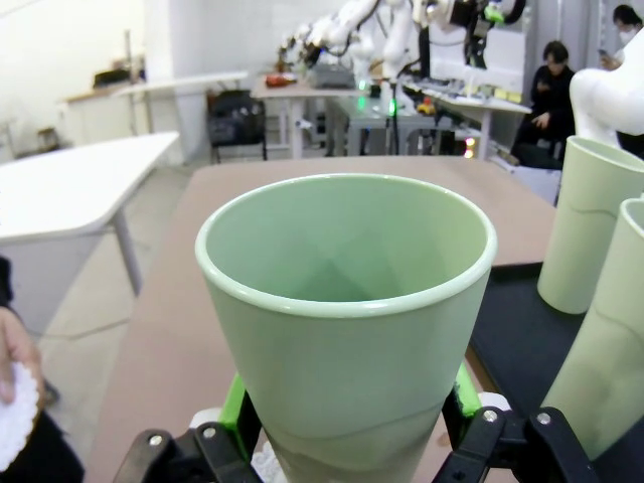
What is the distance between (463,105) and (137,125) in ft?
9.749

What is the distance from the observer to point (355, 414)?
0.262 feet

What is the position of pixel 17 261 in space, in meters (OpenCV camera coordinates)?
(-2.032, 0.090, 1.846)

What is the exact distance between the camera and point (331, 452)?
9.2 centimetres

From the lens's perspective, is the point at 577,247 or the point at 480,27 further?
the point at 480,27

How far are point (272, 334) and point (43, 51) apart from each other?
5499 mm

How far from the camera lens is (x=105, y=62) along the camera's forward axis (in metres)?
3.598

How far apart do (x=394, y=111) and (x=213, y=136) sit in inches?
55.16

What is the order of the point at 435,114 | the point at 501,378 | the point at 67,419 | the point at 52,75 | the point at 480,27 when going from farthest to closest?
the point at 52,75 > the point at 435,114 > the point at 67,419 > the point at 480,27 > the point at 501,378

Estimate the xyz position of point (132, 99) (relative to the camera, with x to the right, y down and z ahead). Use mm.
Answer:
(-1584, -1244, 2615)

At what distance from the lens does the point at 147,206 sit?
8.344ft

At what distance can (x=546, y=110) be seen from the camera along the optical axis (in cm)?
235.3

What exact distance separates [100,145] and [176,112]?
245.9cm

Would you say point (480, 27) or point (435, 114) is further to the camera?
point (435, 114)

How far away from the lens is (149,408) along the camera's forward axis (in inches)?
8.88

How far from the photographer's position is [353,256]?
0.135m

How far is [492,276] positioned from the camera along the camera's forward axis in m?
0.350

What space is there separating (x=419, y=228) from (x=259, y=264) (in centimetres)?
5.5

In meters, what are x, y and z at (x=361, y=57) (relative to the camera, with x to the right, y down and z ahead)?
(0.279, -1.320, 2.310)

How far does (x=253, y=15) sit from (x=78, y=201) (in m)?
4.485

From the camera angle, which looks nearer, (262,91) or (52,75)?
(262,91)

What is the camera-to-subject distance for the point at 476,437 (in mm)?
83

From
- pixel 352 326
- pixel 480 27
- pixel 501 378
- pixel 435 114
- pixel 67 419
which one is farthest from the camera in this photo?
pixel 435 114
